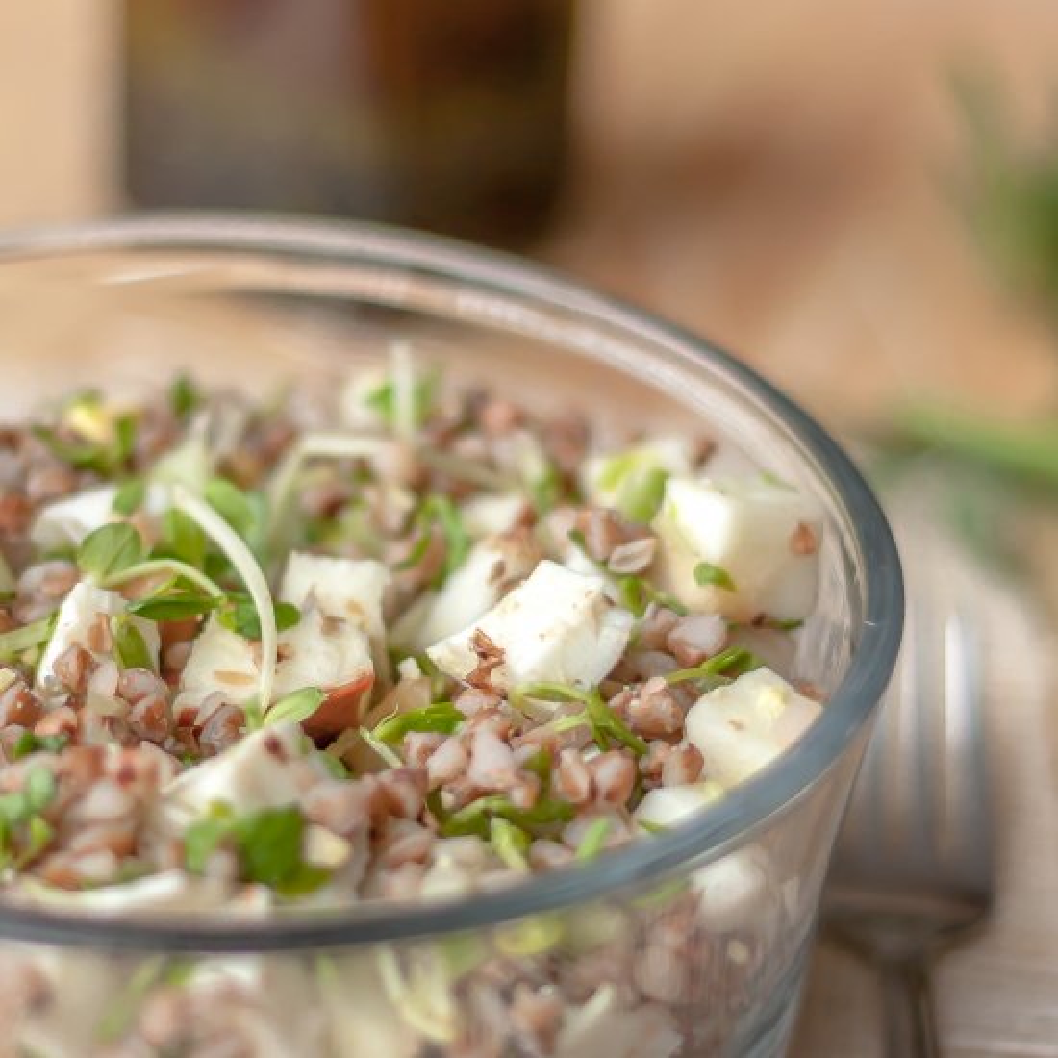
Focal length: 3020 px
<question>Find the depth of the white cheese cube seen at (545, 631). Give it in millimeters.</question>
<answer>281 mm</answer>
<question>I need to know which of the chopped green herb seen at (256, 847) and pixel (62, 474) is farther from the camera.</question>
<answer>pixel (62, 474)</answer>
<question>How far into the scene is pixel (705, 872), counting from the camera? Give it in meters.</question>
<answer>0.249 m</answer>
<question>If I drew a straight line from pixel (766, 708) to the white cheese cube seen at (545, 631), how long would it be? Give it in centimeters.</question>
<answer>2.2 cm</answer>
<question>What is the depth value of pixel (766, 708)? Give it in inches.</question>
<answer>10.8 in</answer>
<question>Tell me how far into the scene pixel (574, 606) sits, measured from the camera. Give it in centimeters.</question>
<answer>28.2 cm</answer>
